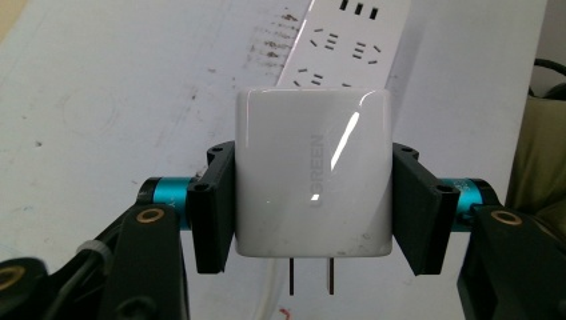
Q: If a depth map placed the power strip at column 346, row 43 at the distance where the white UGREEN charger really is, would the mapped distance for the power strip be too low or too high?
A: Too low
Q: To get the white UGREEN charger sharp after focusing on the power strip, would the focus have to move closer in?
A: Yes
